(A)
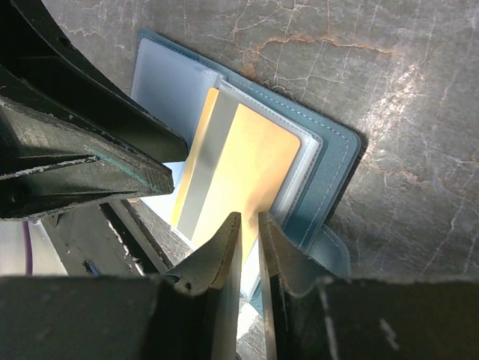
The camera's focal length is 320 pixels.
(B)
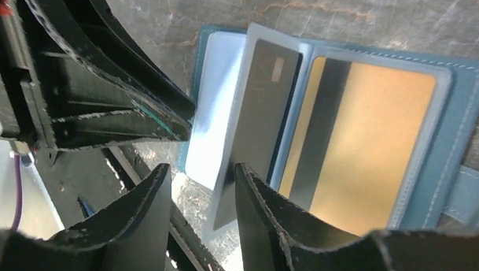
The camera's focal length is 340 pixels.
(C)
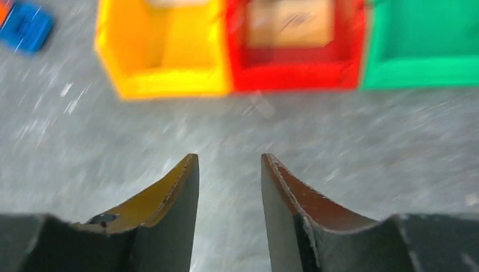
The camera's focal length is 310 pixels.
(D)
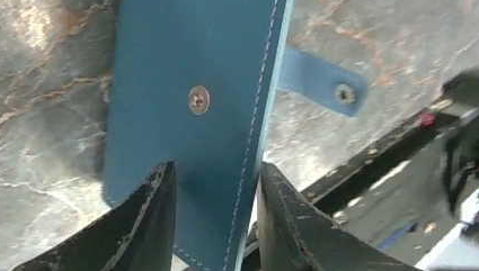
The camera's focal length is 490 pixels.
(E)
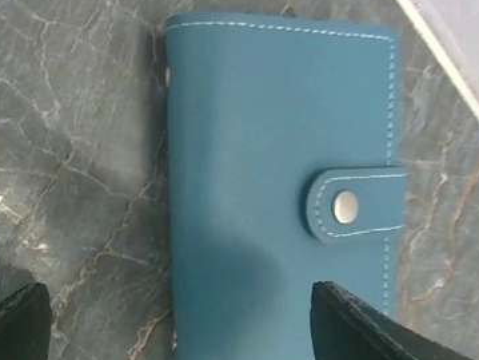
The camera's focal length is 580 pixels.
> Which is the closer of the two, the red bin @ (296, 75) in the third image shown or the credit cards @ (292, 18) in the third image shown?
Pretty sure it's the red bin.
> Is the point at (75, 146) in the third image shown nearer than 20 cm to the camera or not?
nope
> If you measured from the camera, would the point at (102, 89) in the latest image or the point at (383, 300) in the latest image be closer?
the point at (102, 89) in the latest image
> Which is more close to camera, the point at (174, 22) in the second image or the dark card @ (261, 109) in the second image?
Should be the dark card @ (261, 109) in the second image.
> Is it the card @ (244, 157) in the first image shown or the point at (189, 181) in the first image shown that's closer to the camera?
The card @ (244, 157) in the first image shown is in front.
